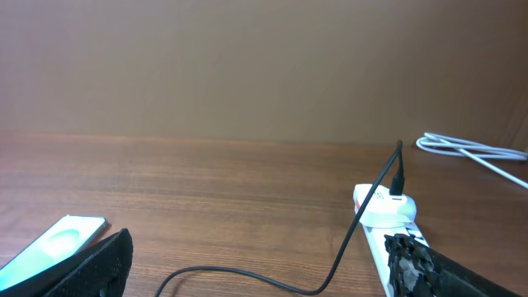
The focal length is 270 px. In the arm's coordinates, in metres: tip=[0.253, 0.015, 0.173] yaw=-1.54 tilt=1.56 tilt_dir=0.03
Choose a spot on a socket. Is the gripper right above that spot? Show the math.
Socket: pixel (385, 209)
Spot straight below the gripper: below the image
Offset right in the image ≈ 0.152 m
Offset up in the image ≈ 0.193 m
Image right, in the arm's axes = (cos(yaw), sin(yaw)) = (cos(-1.54), sin(-1.54)) = (0.031, -1.000)
Image up, in the arm's axes = (-sin(yaw), cos(yaw)) = (1.000, 0.031)
Move = offset right * image right + offset up * image up = 0.152 * (0.031, -1.000) + 0.193 * (1.000, 0.031) = (0.198, -0.146) m
Goal = tip + move = (0.253, 0.015) + (0.198, -0.146) = (0.451, -0.131) m
Length of the move = sqrt(0.198^2 + (-0.146)^2) = 0.246 m
Lined up (within 0.02 m)? 0.246 >= 0.02, so no
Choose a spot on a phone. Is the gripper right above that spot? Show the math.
Phone: pixel (52, 240)
Spot straight below the gripper: below the image
Offset right in the image ≈ -0.264 m
Offset up in the image ≈ 0.180 m
Image right, in the arm's axes = (cos(yaw), sin(yaw)) = (cos(-1.54), sin(-1.54)) = (0.031, -1.000)
Image up, in the arm's axes = (-sin(yaw), cos(yaw)) = (1.000, 0.031)
Move = offset right * image right + offset up * image up = -0.264 * (0.031, -1.000) + 0.180 * (1.000, 0.031) = (0.172, 0.270) m
Goal = tip + move = (0.253, 0.015) + (0.172, 0.270) = (0.425, 0.285) m
Length of the move = sqrt(0.172^2 + 0.270^2) = 0.320 m
Lined up (within 0.02 m)? 0.320 >= 0.02, so no
